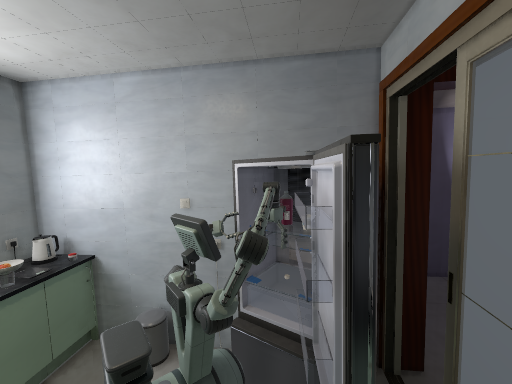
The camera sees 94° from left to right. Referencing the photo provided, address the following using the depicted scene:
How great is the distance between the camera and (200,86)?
76.31 inches

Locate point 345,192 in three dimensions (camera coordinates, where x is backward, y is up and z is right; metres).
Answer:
(-0.607, -0.001, 0.226)

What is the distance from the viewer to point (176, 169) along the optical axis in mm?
2033

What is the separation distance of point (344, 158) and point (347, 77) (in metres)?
1.478

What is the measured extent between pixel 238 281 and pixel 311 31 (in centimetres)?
154.9

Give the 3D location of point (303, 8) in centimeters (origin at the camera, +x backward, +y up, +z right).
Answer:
(-128.8, 98.6, 25.5)

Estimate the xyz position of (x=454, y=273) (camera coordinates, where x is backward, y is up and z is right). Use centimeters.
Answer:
(-102.9, -35.0, 85.2)

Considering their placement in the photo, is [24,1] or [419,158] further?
[419,158]

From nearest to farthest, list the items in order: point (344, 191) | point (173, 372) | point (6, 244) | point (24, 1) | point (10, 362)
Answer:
point (344, 191) < point (173, 372) < point (24, 1) < point (10, 362) < point (6, 244)

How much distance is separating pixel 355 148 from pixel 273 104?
55.53 inches

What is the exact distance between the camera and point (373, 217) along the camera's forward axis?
1.967ft

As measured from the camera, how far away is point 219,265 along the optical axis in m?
2.061

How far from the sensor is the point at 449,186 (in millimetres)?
3219

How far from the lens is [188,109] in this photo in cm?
197.0

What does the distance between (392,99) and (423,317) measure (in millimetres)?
1603

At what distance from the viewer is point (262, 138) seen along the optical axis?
1.909 metres

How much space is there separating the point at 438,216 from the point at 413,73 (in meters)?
2.736

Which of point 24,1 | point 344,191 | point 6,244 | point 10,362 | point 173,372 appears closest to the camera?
point 344,191

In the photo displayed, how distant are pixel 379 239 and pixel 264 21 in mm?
1655

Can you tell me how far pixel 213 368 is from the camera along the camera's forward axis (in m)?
1.071

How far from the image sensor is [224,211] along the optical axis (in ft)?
6.593

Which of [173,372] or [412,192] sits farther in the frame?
[412,192]

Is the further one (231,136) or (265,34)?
(231,136)
